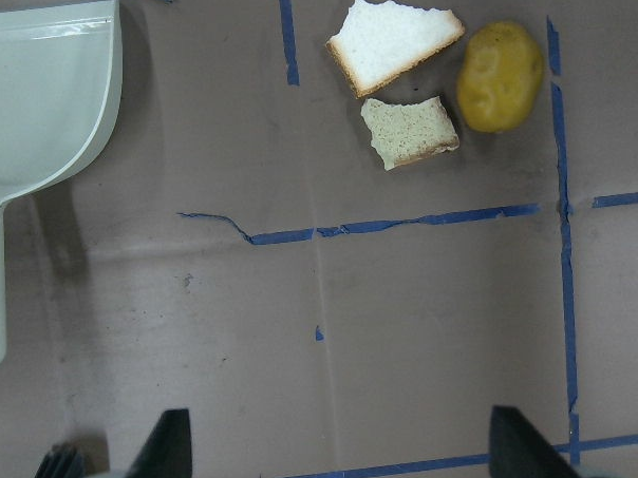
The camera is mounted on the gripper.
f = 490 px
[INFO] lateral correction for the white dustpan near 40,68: Left.
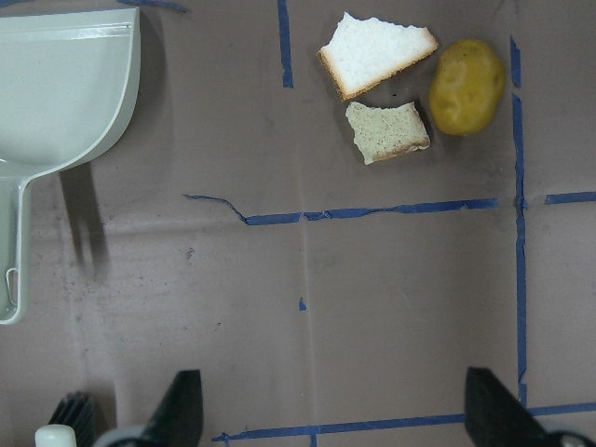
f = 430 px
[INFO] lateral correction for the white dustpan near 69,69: Left.
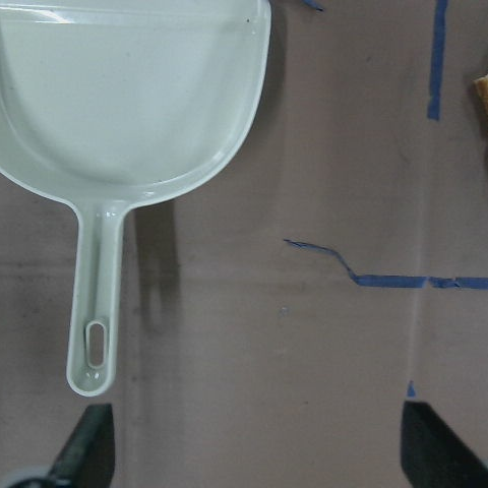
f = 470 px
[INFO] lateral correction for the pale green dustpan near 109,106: Left.
